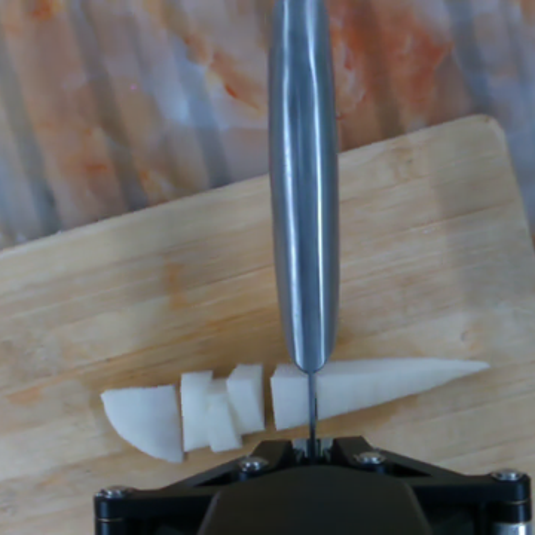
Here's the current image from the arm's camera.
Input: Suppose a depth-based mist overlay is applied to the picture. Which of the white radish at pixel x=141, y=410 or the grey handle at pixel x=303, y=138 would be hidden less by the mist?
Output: the grey handle
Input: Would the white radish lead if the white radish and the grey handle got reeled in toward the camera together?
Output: no
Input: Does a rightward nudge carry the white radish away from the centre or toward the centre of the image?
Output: toward the centre
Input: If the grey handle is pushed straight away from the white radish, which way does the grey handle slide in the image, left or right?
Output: right
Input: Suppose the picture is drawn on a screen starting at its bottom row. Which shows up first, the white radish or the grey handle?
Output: the white radish
